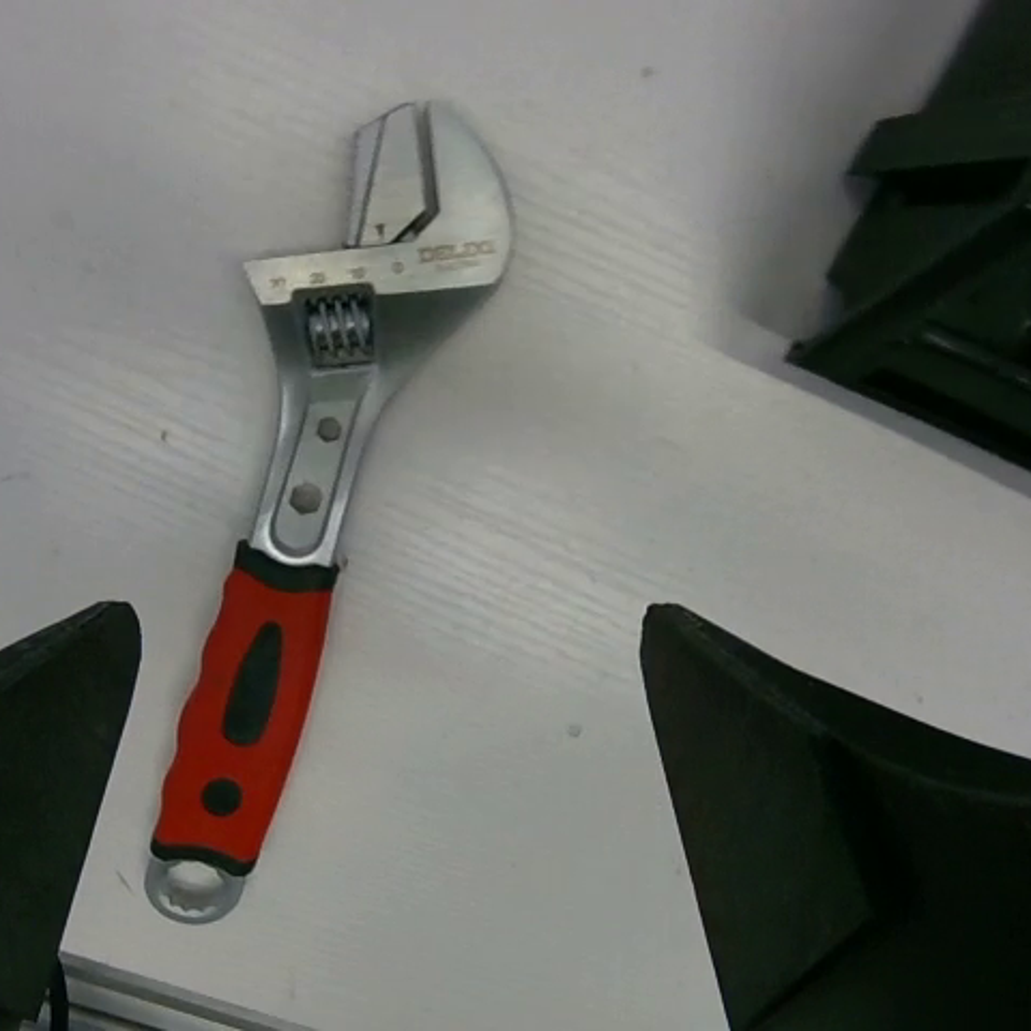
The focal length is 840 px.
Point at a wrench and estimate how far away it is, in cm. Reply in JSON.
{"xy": [359, 312], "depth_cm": 21.4}
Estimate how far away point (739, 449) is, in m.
0.242
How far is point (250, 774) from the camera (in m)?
0.252
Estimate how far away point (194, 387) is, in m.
0.231
